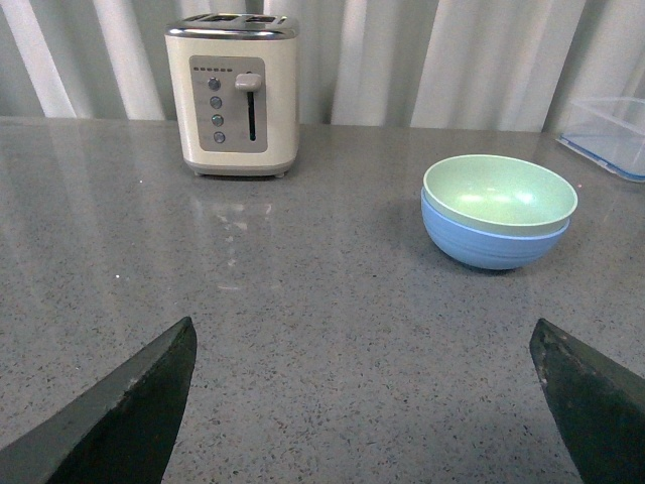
### Left/right offset of the green bowl at (498, 194) with respect to the end effector? Answer in inches. Just the number. Positive means left.
-7

### Ignoring left-right and up-down, how far ahead of the fingers along the tool axis is the blue bowl at (492, 245)? Answer in inches. Just the number.
8

### How far sideways must you move the gripper to be aligned with the blue bowl at (492, 245)? Answer in inches. Just the number. Count left as positive.
-5

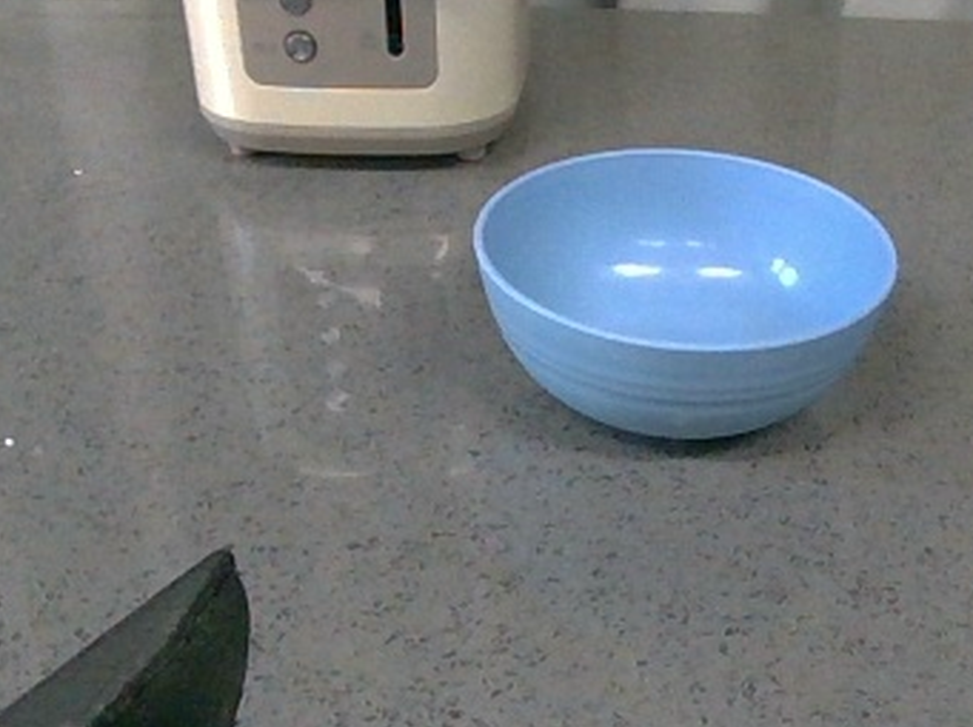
### Ignoring left-right and up-down, how far ahead of the fingers along the tool axis is the blue bowl at (689, 286)? Answer in inches. Just the number.
12

